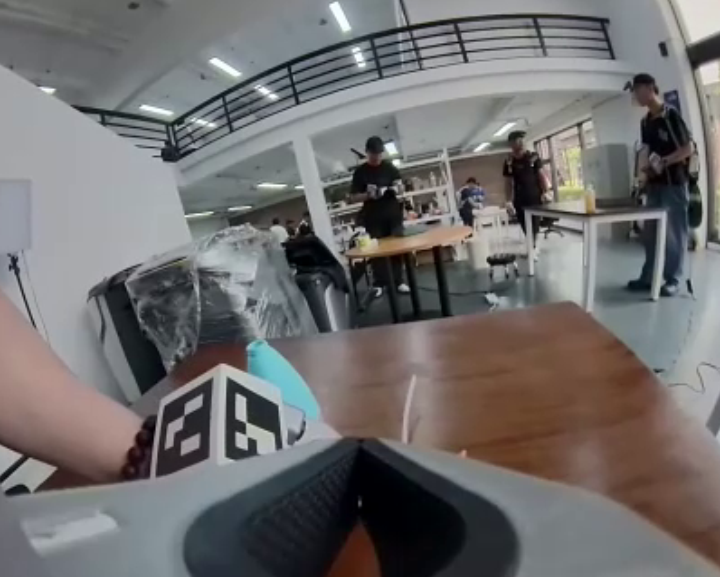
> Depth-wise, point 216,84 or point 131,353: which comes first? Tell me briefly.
The closer one is point 131,353.
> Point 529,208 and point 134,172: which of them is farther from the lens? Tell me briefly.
Point 529,208.
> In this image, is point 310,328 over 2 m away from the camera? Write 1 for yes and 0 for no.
0
